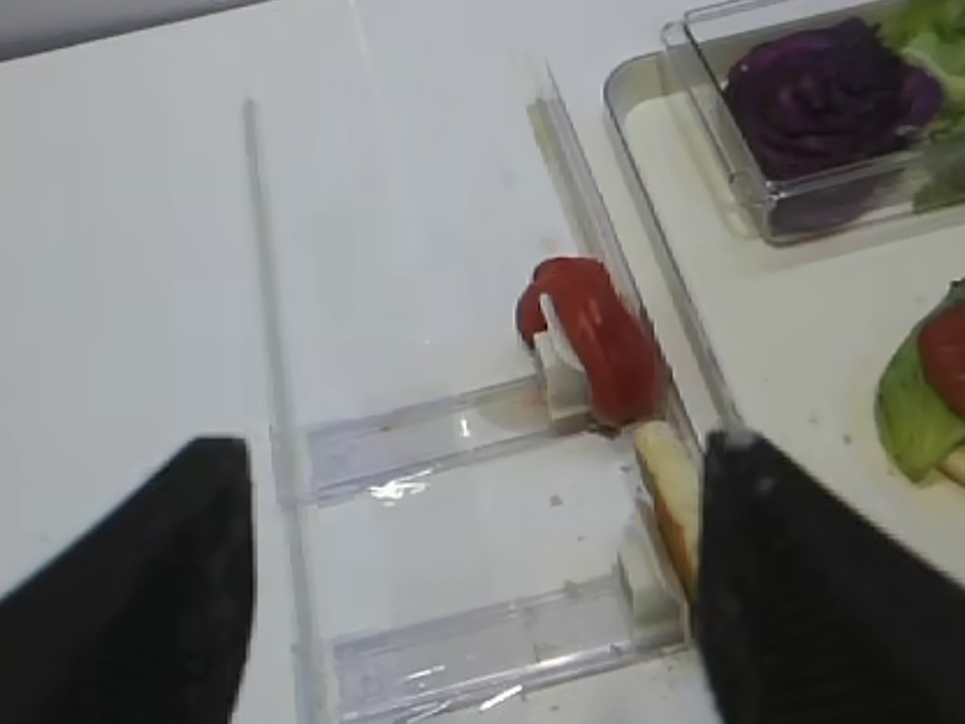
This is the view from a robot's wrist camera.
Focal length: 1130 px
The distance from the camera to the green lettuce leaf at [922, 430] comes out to 46.8 cm.
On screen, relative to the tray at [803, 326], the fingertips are lower.
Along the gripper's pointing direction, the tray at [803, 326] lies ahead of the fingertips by 37.3 cm.
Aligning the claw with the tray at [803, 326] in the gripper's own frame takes 15.7 cm to the right and 15.5 cm down.
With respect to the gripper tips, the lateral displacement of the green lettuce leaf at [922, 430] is 18.8 cm to the right.
